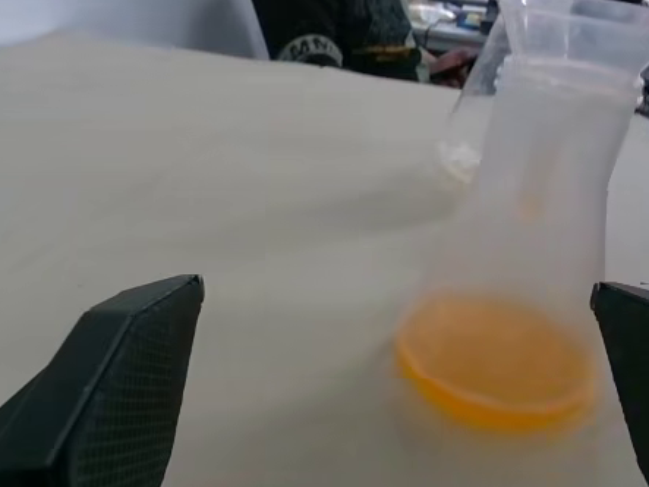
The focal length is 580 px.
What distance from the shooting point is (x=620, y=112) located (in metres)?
0.17

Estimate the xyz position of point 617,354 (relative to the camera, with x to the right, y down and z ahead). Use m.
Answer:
(0.048, 0.018, 0.091)

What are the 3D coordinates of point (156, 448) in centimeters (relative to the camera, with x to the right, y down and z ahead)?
(-2.3, 2.8, 7.8)

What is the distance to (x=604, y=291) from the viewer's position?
0.318 ft

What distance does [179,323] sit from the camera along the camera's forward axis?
0.298 feet

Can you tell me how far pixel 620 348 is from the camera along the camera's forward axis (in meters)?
0.09

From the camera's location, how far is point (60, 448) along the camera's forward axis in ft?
0.19

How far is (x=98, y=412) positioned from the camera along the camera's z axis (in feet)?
0.21

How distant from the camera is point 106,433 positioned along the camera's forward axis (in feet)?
0.21

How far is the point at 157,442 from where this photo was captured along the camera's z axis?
0.08 m

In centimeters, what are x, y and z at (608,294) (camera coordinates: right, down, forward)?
(4.9, 0.9, 9.5)

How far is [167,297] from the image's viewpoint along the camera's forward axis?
87 millimetres
